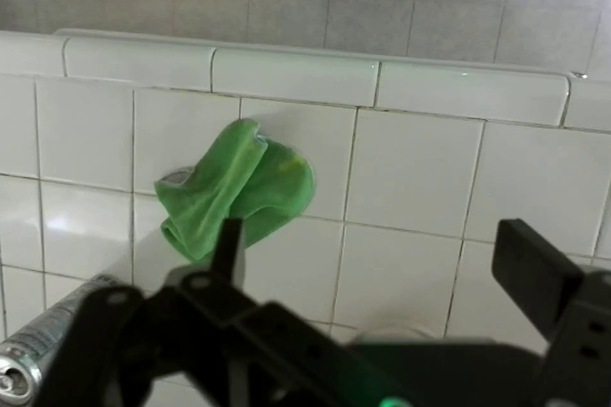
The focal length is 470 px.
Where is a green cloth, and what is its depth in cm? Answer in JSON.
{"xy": [248, 183], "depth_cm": 46.3}
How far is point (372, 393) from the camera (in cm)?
7.2
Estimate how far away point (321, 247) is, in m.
0.470
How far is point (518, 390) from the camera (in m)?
0.083
